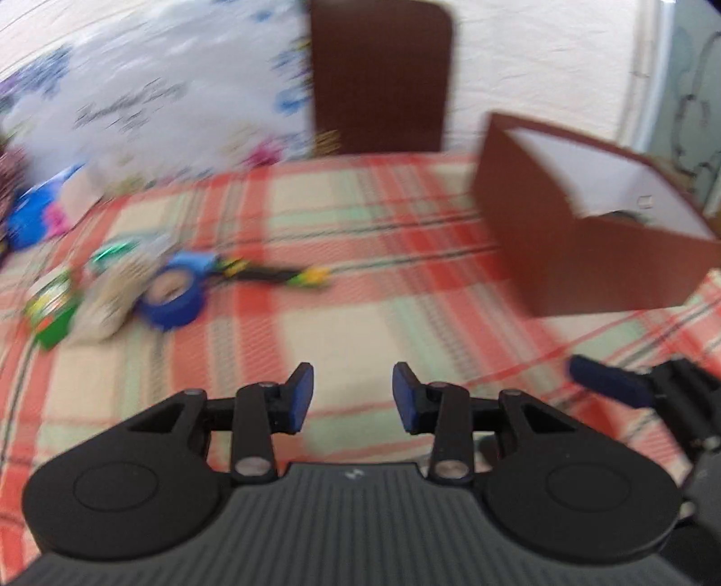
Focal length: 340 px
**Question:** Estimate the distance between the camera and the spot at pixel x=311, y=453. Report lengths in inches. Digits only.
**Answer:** 6.5

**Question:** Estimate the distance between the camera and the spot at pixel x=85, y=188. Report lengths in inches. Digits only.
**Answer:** 13.3

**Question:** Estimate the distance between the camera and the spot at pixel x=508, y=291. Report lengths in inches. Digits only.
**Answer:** 10.2

